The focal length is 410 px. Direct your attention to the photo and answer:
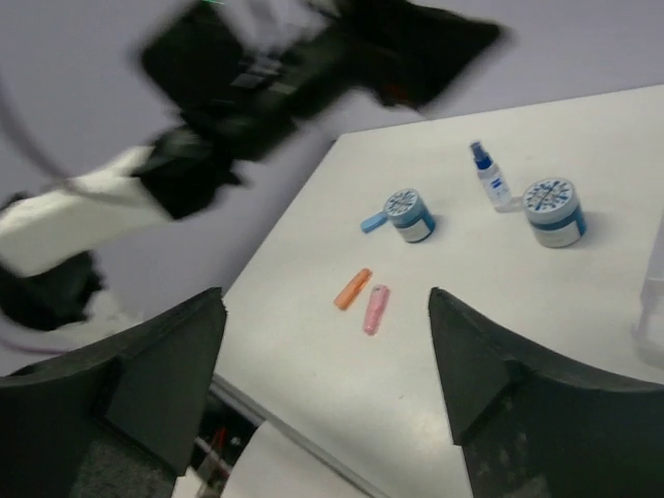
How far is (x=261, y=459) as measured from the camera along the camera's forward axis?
57.6 centimetres

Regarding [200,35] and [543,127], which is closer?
[200,35]

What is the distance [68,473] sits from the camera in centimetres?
6.9

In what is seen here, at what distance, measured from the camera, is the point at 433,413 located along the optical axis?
49.4 centimetres

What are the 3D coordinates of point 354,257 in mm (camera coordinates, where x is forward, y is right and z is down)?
(768, 25, 22)

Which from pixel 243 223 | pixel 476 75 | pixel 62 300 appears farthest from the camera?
pixel 243 223

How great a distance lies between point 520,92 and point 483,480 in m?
0.795

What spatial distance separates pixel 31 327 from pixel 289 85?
36.8 centimetres

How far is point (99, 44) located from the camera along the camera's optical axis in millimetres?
774

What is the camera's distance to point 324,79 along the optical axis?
0.936 feet

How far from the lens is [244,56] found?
26.7 centimetres

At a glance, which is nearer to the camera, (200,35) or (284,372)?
(200,35)

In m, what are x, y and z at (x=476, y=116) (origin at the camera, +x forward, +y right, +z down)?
(0.829, 0.277, -0.265)

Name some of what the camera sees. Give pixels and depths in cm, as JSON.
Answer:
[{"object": "blue-capped bottle", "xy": [488, 176], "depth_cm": 58.6}]

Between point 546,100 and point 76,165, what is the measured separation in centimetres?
88.4

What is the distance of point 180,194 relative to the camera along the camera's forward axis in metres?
0.323

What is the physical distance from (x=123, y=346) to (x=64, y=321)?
41.0cm

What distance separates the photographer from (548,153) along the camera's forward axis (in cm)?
65.7
